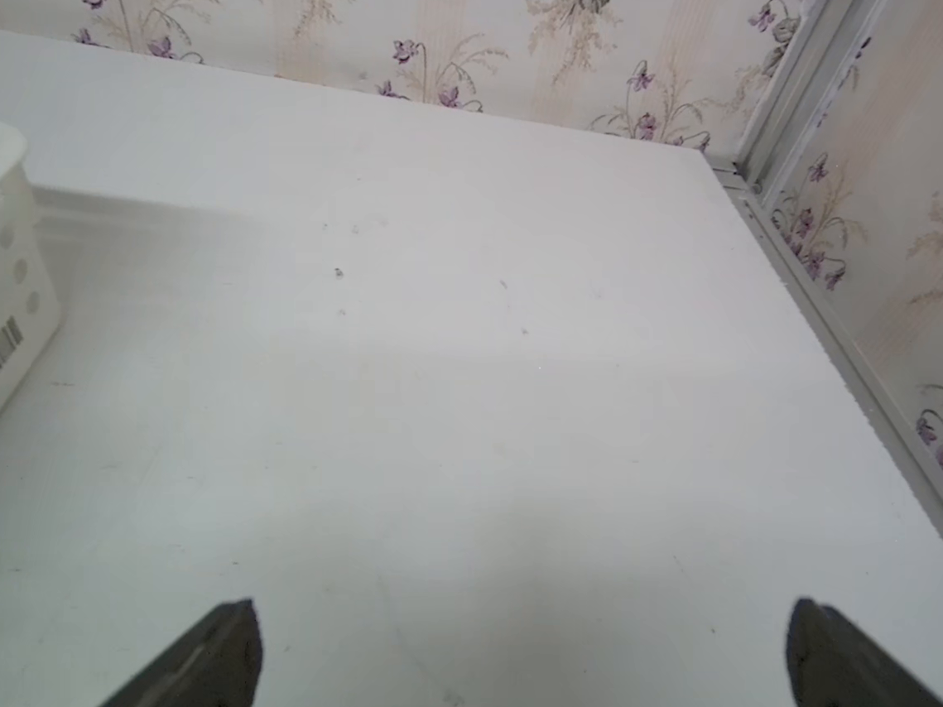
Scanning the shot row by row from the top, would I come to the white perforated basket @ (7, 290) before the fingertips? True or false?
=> True.
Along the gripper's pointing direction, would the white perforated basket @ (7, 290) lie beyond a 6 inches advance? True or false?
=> False
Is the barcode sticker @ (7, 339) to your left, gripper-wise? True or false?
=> True
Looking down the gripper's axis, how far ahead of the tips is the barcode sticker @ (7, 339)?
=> Roughly 11.2 centimeters ahead of the tips.
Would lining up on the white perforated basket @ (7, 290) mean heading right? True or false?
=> False
